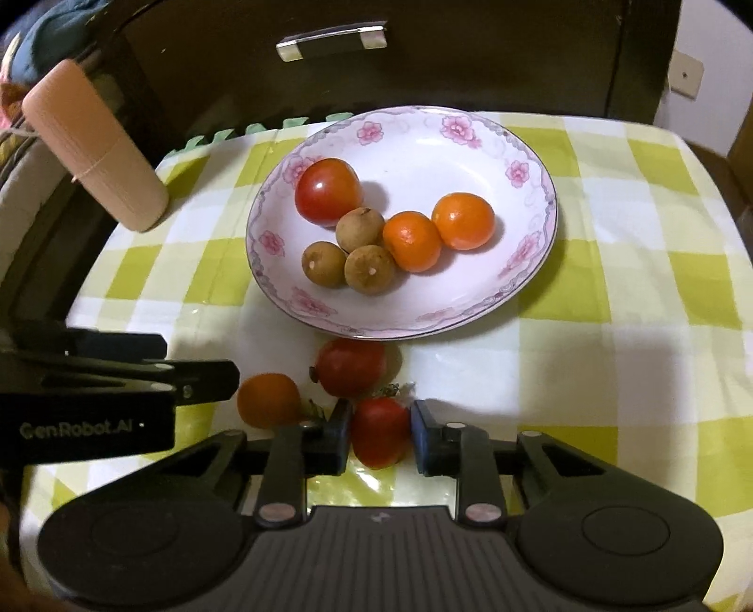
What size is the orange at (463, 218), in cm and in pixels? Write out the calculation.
Physical size ≈ 3.2 cm
Endpoints: (451, 193), (478, 247)
Size in pixels = √((478 - 451)² + (247 - 193)²) = 60 px
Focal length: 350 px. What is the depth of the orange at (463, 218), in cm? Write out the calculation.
Distance = focal length · physical size / size in pixels = 350 · 3.2 / 60 = 18.7 cm
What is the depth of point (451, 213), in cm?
17.2
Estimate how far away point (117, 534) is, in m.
0.04
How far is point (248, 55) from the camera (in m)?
0.23
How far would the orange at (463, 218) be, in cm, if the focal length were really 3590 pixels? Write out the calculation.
Distance = focal length · physical size / size in pixels = 3590 · 3.2 / 60 = 191.5 cm
